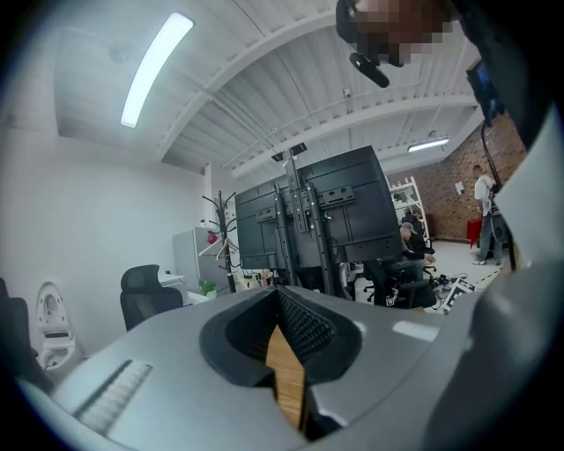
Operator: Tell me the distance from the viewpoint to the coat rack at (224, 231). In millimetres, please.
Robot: It's roughly 1087 millimetres from the lens.
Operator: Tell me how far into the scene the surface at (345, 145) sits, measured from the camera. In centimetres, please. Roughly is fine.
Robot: 231 centimetres or so.
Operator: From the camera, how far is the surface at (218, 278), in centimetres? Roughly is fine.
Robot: Depth: 146 centimetres.
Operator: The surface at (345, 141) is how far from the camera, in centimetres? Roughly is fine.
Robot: Approximately 217 centimetres.
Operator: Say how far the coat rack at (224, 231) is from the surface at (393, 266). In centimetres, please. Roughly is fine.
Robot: Roughly 210 centimetres in a straight line.
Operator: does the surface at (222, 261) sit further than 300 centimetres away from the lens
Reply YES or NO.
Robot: NO
